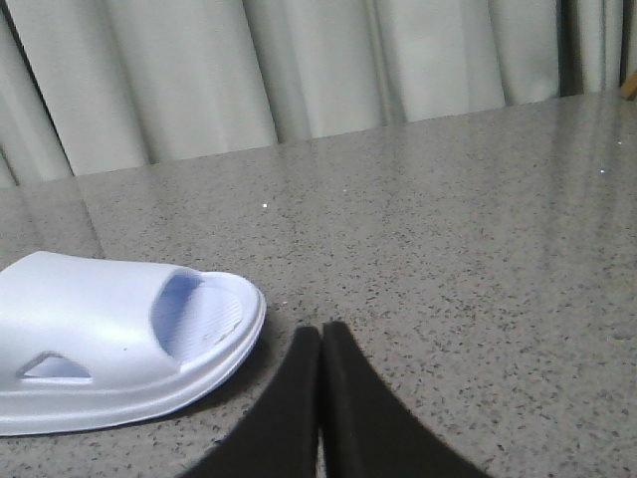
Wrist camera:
Moving forward 14 cm along where it's aimed, does the hand stay short of the slipper at x=111, y=343? (yes/no) Answer: no
Does aligning the hand with the slipper at x=111, y=343 involve moving right? (yes/no) Answer: no
